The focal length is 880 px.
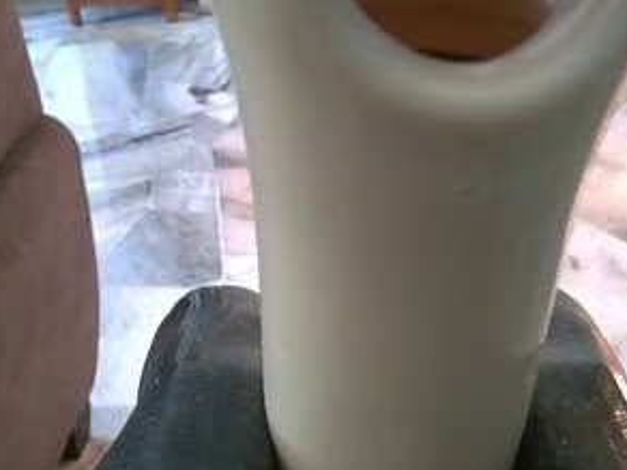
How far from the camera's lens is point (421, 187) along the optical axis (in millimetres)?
68

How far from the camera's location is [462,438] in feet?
0.200

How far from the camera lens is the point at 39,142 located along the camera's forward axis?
0.904 m

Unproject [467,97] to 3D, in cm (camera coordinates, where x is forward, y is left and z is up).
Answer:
(6.5, -1.1, 1.0)

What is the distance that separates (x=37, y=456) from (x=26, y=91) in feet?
1.238

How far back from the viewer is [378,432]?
6.0cm

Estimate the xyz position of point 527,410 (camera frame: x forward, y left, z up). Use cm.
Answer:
(6.5, -1.6, -1.3)

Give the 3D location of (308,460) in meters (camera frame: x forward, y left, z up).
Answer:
(0.063, 0.000, -0.016)

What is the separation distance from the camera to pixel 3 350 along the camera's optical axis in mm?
818

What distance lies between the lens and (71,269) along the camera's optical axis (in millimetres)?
946

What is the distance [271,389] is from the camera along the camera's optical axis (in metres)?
0.063

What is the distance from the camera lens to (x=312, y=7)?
0.062 metres

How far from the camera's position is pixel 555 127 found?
0.232ft
